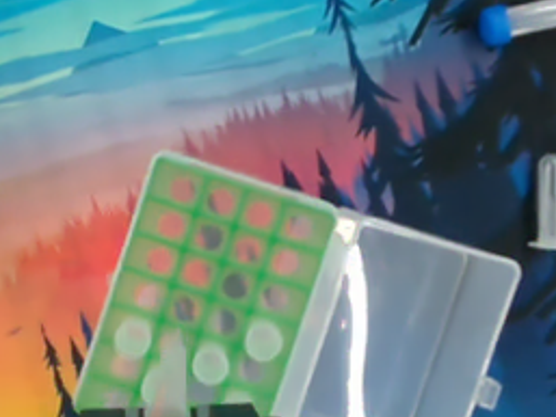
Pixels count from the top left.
Along the camera's viewing axis, pixel (477,206) is 0.575 metres out.
The image puts pixel (336,33) at a depth of 0.561 metres.
Measured from the camera, pixel (373,247) is 0.529 metres away.
Pixel (284,83) has a depth from the camera of 0.562 metres.
